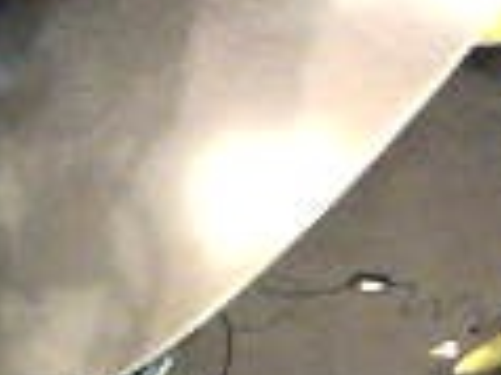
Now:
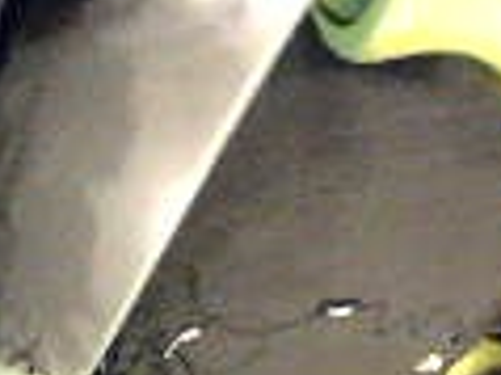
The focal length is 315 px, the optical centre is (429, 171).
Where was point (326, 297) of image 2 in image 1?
[360, 270]
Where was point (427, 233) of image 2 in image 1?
[467, 222]
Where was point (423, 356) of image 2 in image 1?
[440, 341]
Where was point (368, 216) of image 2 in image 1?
[415, 197]
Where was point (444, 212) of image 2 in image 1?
[487, 203]
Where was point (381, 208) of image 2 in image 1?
[428, 190]
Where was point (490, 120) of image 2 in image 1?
out of view
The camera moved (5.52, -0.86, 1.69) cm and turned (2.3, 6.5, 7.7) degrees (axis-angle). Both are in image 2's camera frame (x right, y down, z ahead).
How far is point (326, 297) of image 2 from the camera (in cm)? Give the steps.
Match in image 1: (360, 270)
Lens distortion: too large to triangulate
Depth ≈ 114.6 cm
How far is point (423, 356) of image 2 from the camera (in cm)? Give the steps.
Match in image 1: (440, 341)
Lens distortion: too large to triangulate
Depth ≈ 180.5 cm
